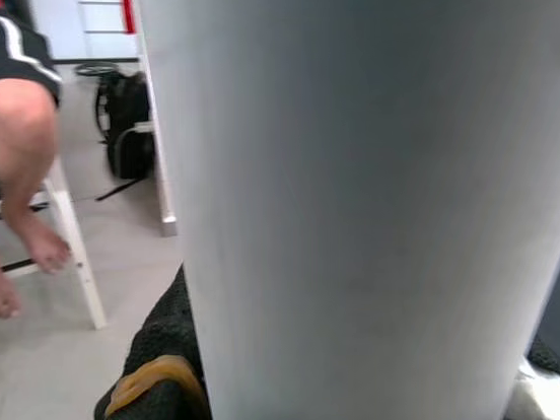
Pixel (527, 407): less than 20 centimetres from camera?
yes
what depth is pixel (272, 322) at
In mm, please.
57
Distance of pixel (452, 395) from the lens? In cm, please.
6.2
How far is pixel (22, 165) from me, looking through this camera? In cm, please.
83.9
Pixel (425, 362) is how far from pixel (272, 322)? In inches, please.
0.9
